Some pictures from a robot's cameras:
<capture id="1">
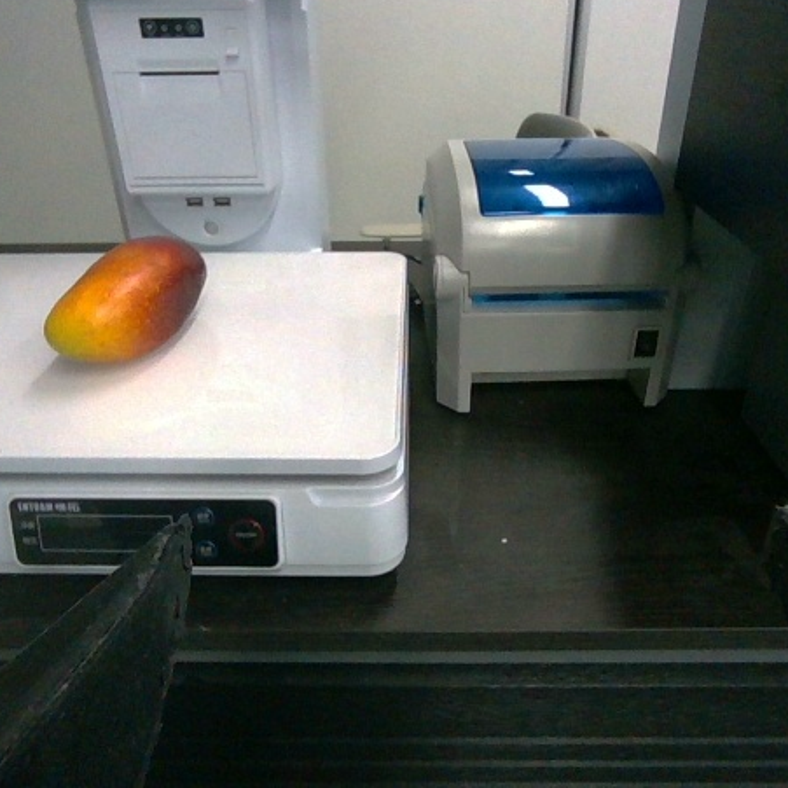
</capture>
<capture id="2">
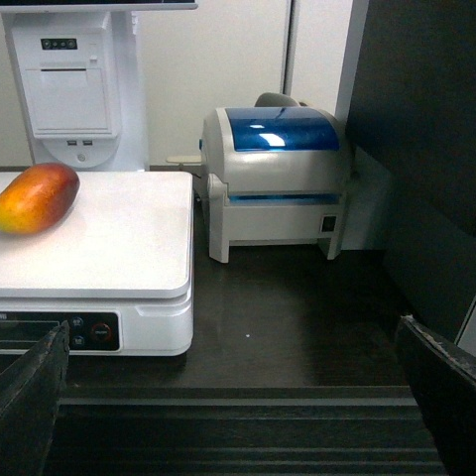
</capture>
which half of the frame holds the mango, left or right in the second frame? left
